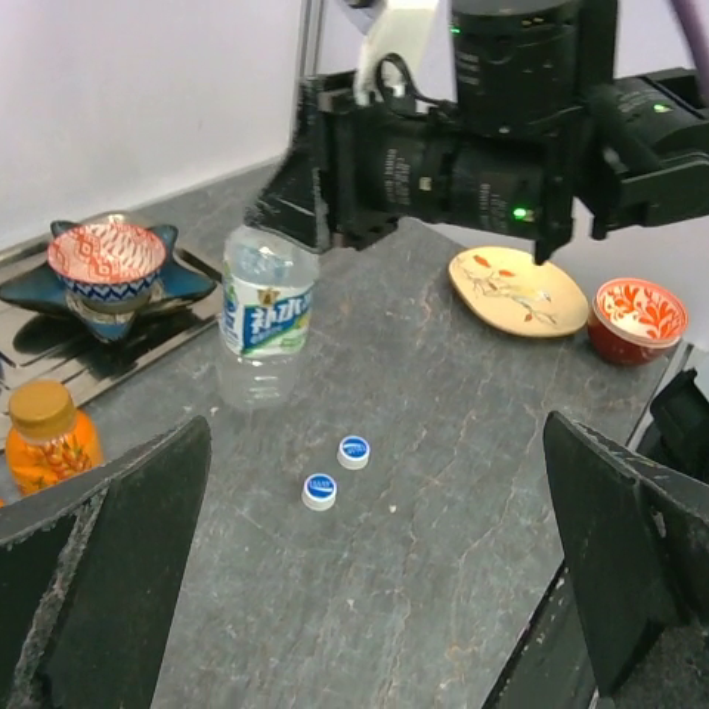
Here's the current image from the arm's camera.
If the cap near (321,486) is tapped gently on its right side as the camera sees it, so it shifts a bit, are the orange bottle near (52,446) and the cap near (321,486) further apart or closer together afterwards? Closer together.
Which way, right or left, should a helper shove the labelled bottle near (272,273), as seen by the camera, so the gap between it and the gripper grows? Left.
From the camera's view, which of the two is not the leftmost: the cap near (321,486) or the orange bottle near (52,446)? The cap.
